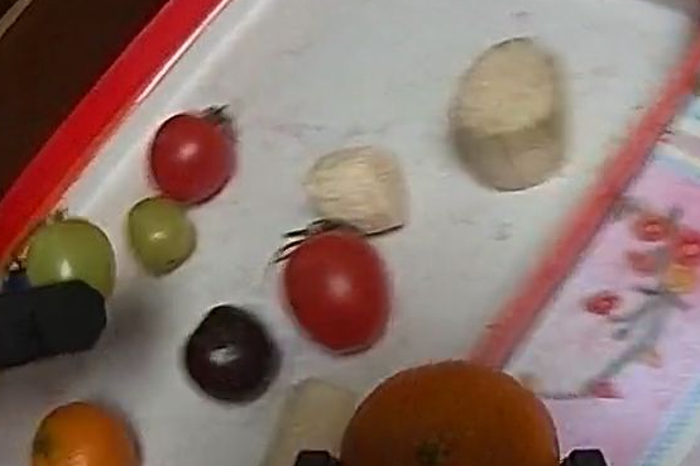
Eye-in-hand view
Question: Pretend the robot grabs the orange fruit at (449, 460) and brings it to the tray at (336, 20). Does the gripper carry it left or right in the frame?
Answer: left

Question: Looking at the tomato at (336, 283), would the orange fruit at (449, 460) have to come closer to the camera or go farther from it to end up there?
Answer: farther

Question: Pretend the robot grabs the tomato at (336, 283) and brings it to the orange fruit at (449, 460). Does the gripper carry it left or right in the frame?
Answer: right

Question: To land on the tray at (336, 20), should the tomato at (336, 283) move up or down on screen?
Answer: up

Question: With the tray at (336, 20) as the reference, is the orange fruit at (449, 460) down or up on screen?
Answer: down

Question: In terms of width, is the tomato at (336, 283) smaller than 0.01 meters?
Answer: no

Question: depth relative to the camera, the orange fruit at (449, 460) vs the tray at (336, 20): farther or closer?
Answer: closer

